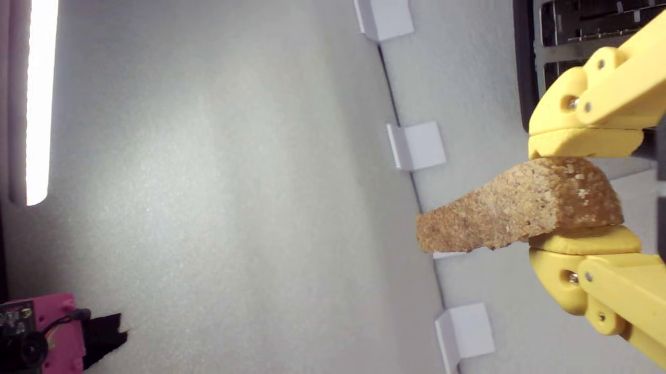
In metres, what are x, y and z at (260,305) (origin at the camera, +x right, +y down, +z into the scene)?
(-0.062, 0.112, 0.393)

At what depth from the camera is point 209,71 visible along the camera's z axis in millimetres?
437

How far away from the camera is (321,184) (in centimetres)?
46.5

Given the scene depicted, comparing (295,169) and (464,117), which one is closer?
(295,169)

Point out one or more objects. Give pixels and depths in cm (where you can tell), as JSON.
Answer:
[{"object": "bread", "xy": [520, 213]}, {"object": "toaster", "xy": [530, 57], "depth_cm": 53.3}]

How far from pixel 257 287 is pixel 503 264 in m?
0.409

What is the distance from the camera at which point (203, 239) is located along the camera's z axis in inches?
15.31

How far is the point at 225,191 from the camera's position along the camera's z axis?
0.406 m

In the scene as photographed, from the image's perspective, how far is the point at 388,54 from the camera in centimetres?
64.6

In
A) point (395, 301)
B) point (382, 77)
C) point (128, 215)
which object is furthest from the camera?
point (382, 77)

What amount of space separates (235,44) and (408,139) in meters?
0.308

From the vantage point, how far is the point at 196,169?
0.402 metres

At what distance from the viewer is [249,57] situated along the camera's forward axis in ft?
1.533

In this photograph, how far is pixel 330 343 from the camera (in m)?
0.417

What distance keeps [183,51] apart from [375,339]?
15.60 inches

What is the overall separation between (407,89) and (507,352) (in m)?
0.440

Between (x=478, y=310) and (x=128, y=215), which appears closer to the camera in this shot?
(x=128, y=215)

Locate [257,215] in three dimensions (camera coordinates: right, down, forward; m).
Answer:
(-0.070, 0.021, 0.412)
